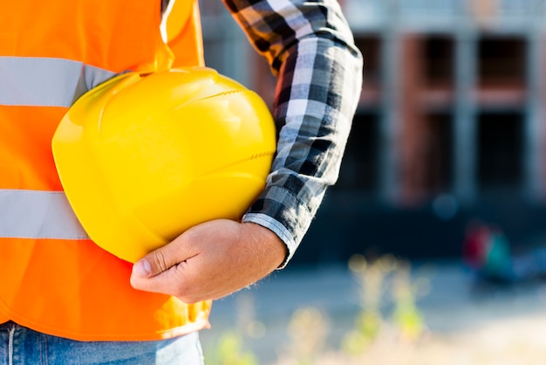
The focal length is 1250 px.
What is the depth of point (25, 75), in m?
1.39
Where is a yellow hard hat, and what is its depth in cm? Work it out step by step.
Location: (162, 156)
Edge pixels: (63, 186), (272, 120)
Size in pixels = sqrt((272 - 63)^2 + (186 - 120)^2) = 219 px
True size: about 24.0 cm
Depth = focal length * true size / size in pixels = 1250 * 24.0 / 219 = 137.0 cm
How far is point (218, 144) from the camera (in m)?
1.37
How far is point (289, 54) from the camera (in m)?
1.49
